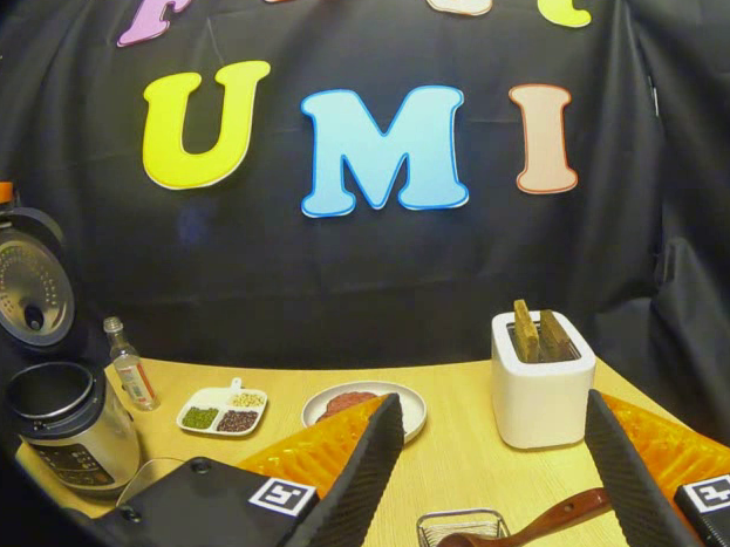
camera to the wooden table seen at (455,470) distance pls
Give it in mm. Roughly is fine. 420
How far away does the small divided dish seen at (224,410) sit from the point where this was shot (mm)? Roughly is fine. 601
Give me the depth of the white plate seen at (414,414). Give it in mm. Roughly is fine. 559
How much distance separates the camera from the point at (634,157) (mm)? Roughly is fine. 779
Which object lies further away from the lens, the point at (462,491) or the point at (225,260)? point at (225,260)
